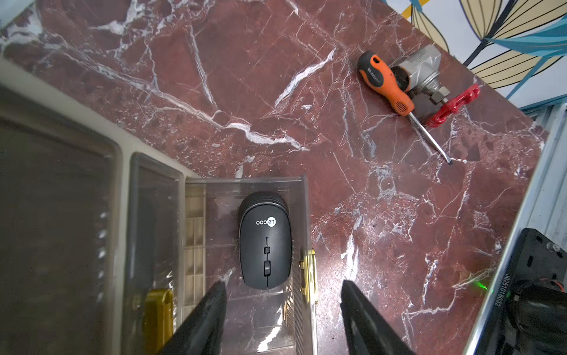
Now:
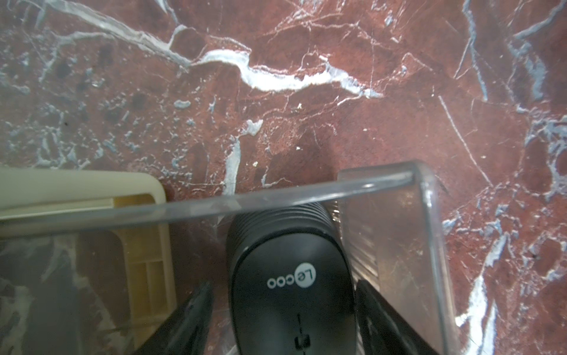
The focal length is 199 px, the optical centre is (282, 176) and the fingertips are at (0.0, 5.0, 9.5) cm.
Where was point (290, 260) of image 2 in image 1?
[265, 214]
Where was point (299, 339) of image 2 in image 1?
[266, 249]
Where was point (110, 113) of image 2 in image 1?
[178, 146]
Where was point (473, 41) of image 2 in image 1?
[347, 131]
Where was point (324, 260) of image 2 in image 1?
[279, 216]
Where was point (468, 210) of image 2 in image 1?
[346, 203]
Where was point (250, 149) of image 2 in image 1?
[248, 169]
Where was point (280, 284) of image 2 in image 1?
[261, 223]
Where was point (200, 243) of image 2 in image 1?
[219, 213]
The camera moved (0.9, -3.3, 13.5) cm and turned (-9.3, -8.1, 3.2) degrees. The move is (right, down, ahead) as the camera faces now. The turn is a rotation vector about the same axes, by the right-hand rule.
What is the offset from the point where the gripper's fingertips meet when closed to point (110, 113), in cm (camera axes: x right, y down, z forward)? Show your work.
Match in image 1: (178, 146)
Lens distortion: small
With the camera's turn undone = (178, 146) rotated by (9.3, 8.1, -3.2) degrees = (206, 120)
Disparity in x = 206 - 110 = 96 px
Pixels from centre = 206 - 282 = -76 px
Depth = (focal length · move right - pixels from centre · move ahead) / disparity = (199 · 0.9 - (-76) · 13.5) / 96 = (179.1 - (-1026)) / 96 = 1205.1 / 96 = 12.6 cm
Right of the camera ≈ -10.9 cm
Down from the camera ≈ -3.7 cm
From the fingertips = (right, down, depth) - fingertips = (-10.9, -3.7, 12.6) - (0.0, 5.0, 9.5) = (-10.9, -8.7, 3.1) cm
Between the fingers? no
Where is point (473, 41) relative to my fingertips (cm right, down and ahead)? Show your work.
Match in image 1: (347, 131)
Lens distortion: small
With the camera's turn undone = (347, 131) rotated by (9.3, 8.1, -3.2) degrees = (381, 87)
Disparity in x = 381 - 473 = -92 px
Pixels from centre = 381 - 282 = 99 px
Depth = (focal length · move right - pixels from centre · move ahead) / disparity = (199 · 0.9 - 99 · 13.5) / (-92) = (179.1 - 1336.5) / (-92) = -1157.4 / (-92) = 12.6 cm
Right of the camera ≈ 12.1 cm
Down from the camera ≈ -8.0 cm
From the fingertips = (right, down, depth) - fingertips = (12.1, -8.0, 12.6) - (0.0, 5.0, 9.5) = (12.1, -13.0, 3.1) cm
Between the fingers? no
